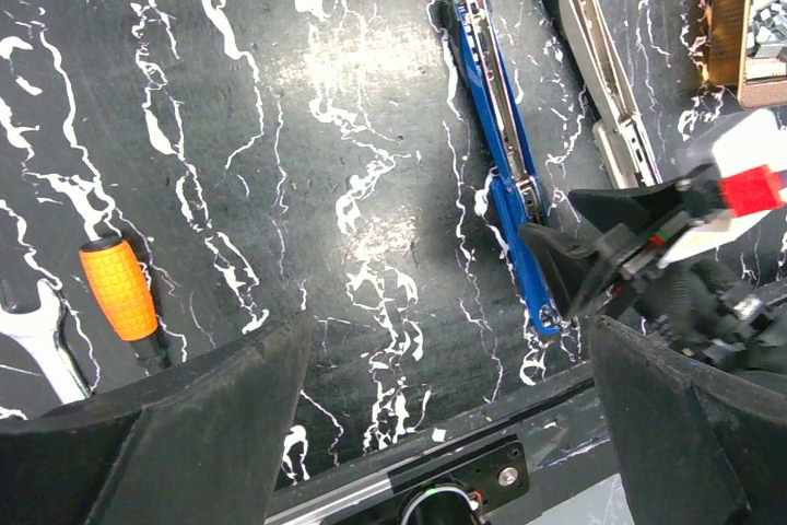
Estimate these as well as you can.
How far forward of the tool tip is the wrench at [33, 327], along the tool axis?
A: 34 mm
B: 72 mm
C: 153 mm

B: 72 mm

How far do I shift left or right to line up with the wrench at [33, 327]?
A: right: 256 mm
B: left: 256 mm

B: left: 256 mm

